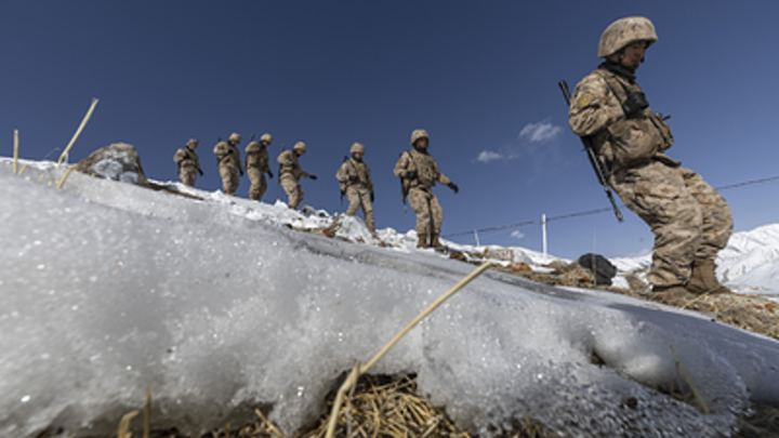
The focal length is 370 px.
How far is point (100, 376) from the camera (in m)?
0.615
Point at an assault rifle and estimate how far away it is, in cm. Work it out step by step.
Location: (593, 158)
Edges: (560, 81), (620, 221)
Size in the image = sqrt((620 - 560)^2 + (221 - 81)^2) = 152 px
Real size: about 100.3 cm
Depth = focal length * real size / size in the image = 370 * 100.3 / 152 = 244.2 cm
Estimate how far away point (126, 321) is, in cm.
64.3
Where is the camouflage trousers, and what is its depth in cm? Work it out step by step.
Location: (675, 217)
Edges: (644, 166), (700, 257)
Size in the image = sqrt((700 - 644)^2 + (257 - 166)^2) = 107 px
Real size: about 56.9 cm
Depth = focal length * real size / size in the image = 370 * 56.9 / 107 = 196.8 cm
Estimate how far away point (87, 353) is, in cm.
61.7
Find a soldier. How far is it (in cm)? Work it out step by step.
Location: (649, 166)
Edges: (602, 36), (703, 291)
Size in the image = sqrt((703 - 602)^2 + (291 - 36)^2) = 274 px
Real size: about 150.6 cm
Depth = focal length * real size / size in the image = 370 * 150.6 / 274 = 203.4 cm
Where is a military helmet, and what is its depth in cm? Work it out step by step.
Location: (625, 35)
Edges: (598, 45), (652, 24)
Size in the image = sqrt((652 - 598)^2 + (45 - 24)^2) = 58 px
Real size: about 33.3 cm
Depth = focal length * real size / size in the image = 370 * 33.3 / 58 = 212.4 cm
